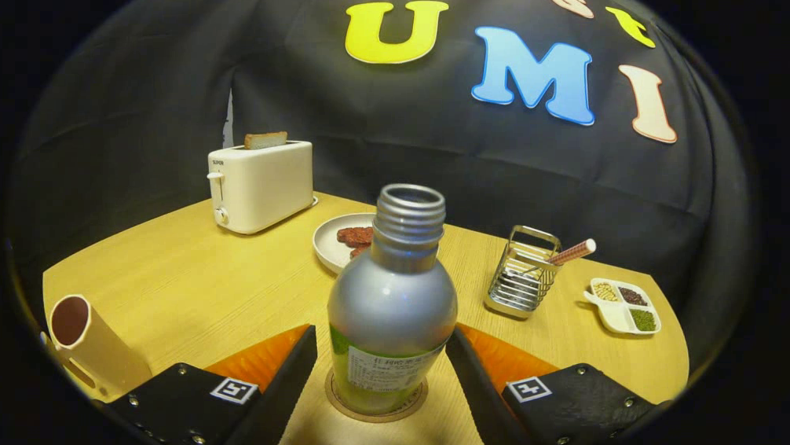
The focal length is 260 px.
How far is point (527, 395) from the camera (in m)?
0.060
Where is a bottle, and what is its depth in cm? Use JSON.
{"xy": [391, 305], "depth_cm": 9.4}
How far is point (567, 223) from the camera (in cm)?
50.9
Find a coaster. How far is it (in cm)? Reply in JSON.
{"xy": [373, 412], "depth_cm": 15.2}
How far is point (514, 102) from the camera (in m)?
0.476
